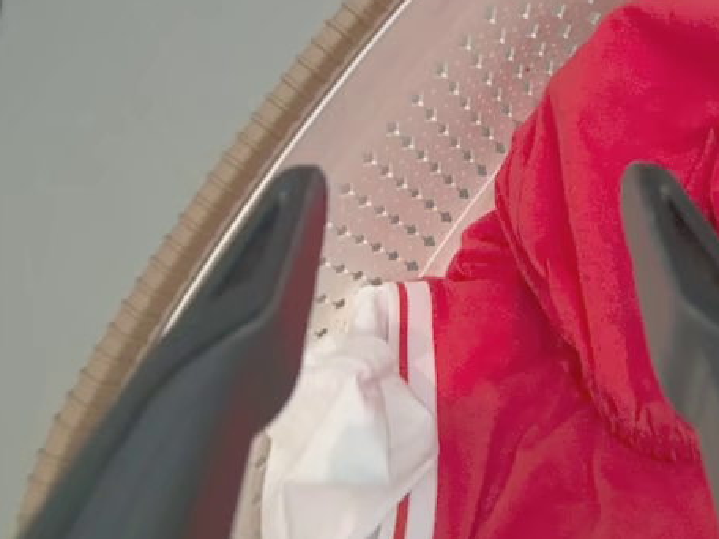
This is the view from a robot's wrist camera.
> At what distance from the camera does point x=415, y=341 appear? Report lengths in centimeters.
29.9 centimeters
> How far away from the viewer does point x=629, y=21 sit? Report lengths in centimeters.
22.7 centimeters
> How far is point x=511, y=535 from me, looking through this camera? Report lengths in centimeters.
25.3 centimeters
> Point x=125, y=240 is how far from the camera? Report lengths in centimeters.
40.1 centimeters
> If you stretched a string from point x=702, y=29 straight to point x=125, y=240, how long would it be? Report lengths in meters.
0.292 meters
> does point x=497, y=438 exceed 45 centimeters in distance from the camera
no
